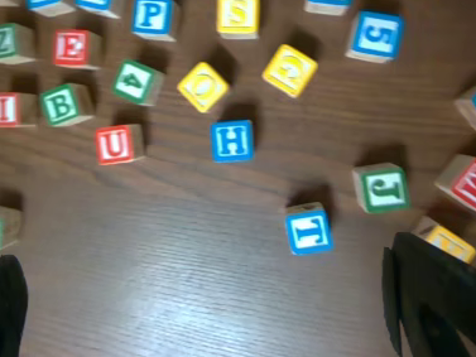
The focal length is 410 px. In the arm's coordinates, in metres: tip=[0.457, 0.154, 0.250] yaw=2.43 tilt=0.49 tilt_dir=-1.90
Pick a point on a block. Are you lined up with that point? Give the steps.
Block: pixel (291, 68)
Spot straight below the gripper: (255, 177)
Offset right in the image ~ 0.028 m
Offset up in the image ~ 0.085 m
Image right, in the arm's axes = (cos(yaw), sin(yaw)) = (cos(2.43), sin(2.43)) = (-0.757, 0.653)
Image up, in the arm's axes = (-sin(yaw), cos(yaw)) = (-0.653, -0.757)
Move = offset right * image right + offset up * image up = 0.028 * (-0.757, 0.653) + 0.085 * (-0.653, -0.757) = (-0.077, -0.046) m
Target = tip + move = (0.457, 0.154) + (-0.077, -0.046) = (0.380, 0.108) m
Distance to move = sqrt((-0.077)**2 + (-0.046)**2) = 0.090 m
Lined up (within 0.02 m)? 0.090 >= 0.02, so no
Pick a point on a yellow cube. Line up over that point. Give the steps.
Yellow cube: pixel (203, 86)
Spot straight below the gripper: (255, 177)
Offset right in the image ~ -0.039 m
Offset up in the image ~ 0.074 m
Image right, in the arm's axes = (cos(yaw), sin(yaw)) = (cos(2.43), sin(2.43)) = (-0.757, 0.653)
Image up, in the arm's axes = (-sin(yaw), cos(yaw)) = (-0.653, -0.757)
Move = offset right * image right + offset up * image up = -0.039 * (-0.757, 0.653) + 0.074 * (-0.653, -0.757) = (-0.019, -0.081) m
Target = tip + move = (0.457, 0.154) + (-0.019, -0.081) = (0.438, 0.073) m
Distance to move = sqrt((-0.019)**2 + (-0.081)**2) = 0.083 m
Lined up before the move (within 0.02 m)? 0.083 >= 0.02, so no
